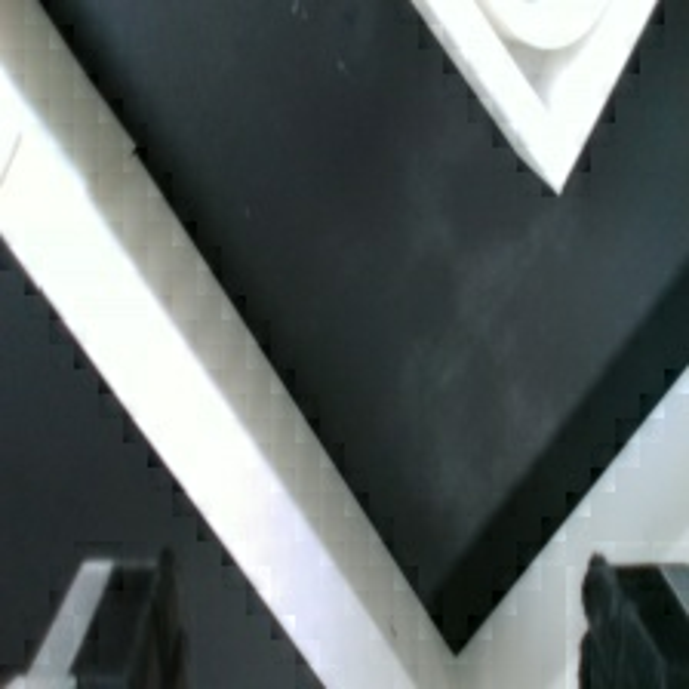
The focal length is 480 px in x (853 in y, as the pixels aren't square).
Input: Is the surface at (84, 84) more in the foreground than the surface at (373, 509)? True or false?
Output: true
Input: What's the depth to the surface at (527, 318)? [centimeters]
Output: 15.2
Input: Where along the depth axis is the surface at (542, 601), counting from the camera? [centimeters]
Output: 16.3
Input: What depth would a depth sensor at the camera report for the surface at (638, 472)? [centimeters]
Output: 15.4
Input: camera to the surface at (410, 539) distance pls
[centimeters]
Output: 16.9
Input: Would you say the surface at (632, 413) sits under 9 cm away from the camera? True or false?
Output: false
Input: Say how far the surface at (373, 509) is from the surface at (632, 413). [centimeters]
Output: 8.6
